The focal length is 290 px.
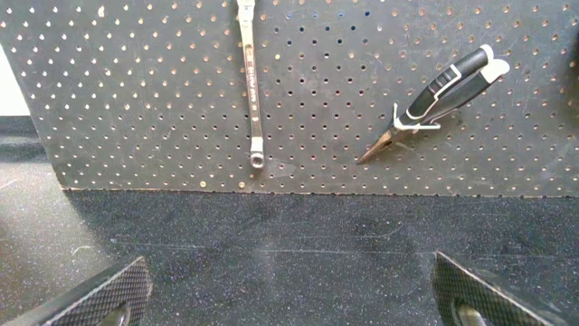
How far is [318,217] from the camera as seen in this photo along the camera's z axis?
1.131ft

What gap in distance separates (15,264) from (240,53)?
31.9cm

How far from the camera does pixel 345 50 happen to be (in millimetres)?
304

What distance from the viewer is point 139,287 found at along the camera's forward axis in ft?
0.313

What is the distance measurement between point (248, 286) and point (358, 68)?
245 mm

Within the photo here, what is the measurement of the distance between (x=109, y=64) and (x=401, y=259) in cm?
37.8

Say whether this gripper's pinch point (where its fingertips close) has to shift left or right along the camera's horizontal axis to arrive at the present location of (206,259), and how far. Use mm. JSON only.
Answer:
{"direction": "left", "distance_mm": 78}

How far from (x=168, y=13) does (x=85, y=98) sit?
15.1 centimetres

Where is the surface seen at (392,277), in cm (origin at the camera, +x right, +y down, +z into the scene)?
(10.0, 10.5, 26.9)

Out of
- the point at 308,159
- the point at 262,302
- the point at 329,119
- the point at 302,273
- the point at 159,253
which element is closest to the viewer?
the point at 262,302

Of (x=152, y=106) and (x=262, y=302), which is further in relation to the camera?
(x=152, y=106)

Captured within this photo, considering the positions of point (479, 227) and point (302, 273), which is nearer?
point (302, 273)

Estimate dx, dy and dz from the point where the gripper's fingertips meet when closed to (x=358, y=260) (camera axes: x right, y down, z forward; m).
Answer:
(0.074, 0.059, 0.192)

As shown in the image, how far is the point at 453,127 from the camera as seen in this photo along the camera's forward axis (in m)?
0.330

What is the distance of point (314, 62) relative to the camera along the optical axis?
31.2 cm

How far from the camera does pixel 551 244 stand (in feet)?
0.968

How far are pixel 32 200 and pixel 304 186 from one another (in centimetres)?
37.1

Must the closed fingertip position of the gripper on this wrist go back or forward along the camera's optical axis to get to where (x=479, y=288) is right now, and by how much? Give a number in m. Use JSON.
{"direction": "back", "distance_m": 0.025}

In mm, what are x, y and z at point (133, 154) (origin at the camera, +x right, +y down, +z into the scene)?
(-195, -12, 381)

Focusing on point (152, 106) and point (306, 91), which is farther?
point (152, 106)

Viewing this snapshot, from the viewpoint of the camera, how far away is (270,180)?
1.250 ft

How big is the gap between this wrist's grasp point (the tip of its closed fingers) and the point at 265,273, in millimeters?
196

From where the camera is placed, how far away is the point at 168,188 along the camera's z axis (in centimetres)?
40.0

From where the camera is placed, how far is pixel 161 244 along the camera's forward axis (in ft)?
1.037

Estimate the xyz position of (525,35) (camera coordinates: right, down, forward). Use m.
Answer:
(0.237, -0.125, 0.284)

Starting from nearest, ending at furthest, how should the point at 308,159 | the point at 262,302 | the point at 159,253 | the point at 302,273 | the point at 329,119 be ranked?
the point at 262,302 < the point at 302,273 < the point at 159,253 < the point at 329,119 < the point at 308,159

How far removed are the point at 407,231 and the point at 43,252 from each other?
0.395 meters
